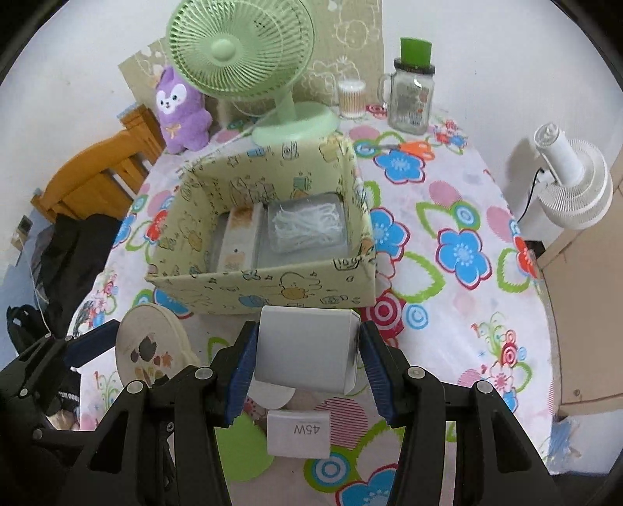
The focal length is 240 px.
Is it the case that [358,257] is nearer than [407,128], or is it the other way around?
[358,257]

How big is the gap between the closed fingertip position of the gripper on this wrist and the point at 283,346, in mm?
27

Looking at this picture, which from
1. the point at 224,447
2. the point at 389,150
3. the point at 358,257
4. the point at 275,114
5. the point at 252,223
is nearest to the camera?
the point at 358,257

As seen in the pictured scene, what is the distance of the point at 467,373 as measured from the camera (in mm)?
191

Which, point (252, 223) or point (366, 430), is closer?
point (366, 430)

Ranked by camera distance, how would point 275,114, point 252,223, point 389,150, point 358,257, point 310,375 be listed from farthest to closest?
point 275,114 > point 389,150 > point 252,223 > point 358,257 > point 310,375

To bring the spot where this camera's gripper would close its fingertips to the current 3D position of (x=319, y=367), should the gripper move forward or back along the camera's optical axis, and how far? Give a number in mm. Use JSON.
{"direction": "back", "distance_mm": 32}

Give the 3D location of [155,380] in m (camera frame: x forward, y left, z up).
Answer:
(0.111, 0.093, -0.069)

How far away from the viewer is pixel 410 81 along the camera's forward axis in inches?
10.98

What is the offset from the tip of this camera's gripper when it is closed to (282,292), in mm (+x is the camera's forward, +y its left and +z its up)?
(57, 22, 16)

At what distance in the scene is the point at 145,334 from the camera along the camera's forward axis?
0.403 feet

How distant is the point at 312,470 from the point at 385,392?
7.35 inches

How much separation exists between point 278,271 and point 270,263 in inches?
4.16

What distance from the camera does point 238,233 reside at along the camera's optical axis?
273 mm

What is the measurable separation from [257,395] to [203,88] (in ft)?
1.38

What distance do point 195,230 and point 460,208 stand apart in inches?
13.66

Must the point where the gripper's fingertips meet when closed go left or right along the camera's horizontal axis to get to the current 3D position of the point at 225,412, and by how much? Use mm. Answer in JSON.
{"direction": "left", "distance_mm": 28}

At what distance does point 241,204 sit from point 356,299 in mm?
191

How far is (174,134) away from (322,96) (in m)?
0.34

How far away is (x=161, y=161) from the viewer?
0.46 metres

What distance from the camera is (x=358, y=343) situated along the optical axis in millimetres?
108

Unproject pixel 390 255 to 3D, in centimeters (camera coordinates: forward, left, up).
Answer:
(26.6, -9.3, 1.2)

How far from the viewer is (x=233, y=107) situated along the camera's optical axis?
1.499 feet

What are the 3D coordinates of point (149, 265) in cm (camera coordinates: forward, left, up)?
(18.6, 14.8, 0.1)

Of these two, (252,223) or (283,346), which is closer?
(283,346)

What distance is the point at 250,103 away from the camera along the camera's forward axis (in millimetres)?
453

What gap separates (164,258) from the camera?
20.0 centimetres
